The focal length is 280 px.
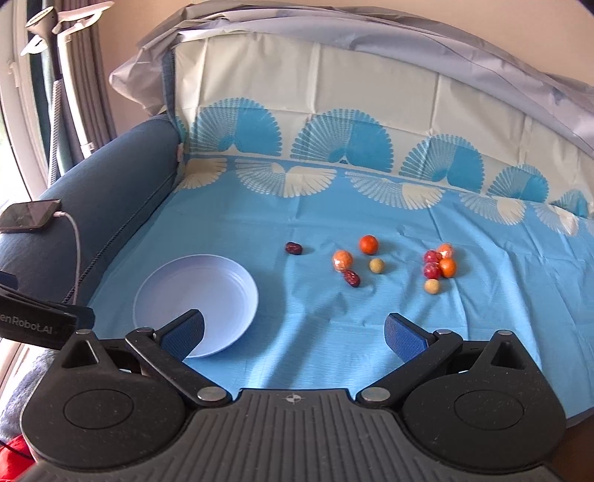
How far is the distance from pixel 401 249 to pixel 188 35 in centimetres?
76.2

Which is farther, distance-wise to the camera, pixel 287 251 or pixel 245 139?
pixel 245 139

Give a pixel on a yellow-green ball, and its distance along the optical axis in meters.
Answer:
(376, 265), 0.461 meters

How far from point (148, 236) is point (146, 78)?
0.509 metres

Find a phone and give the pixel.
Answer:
(30, 216)

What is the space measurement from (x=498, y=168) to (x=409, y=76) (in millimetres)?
374

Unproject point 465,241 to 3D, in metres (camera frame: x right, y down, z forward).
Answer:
(0.372, -0.013, 0.525)

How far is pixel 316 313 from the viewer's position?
39.9cm

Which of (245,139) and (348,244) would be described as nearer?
(348,244)

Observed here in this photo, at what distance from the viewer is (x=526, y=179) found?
620 mm

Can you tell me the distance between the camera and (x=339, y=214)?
58.8 cm

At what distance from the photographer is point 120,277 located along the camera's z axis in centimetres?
42.0

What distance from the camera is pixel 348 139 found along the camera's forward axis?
672mm

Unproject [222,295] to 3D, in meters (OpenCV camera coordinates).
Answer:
(-0.113, 0.073, 0.418)

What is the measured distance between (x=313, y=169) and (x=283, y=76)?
0.853 feet

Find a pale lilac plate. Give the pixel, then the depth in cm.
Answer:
(156,289), 40.9 cm

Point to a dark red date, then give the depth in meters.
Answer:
[293,247], 0.499 meters

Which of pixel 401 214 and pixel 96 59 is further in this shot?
pixel 96 59

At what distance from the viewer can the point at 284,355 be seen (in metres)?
0.345

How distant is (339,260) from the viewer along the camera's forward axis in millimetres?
459

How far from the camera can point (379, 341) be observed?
1.199ft
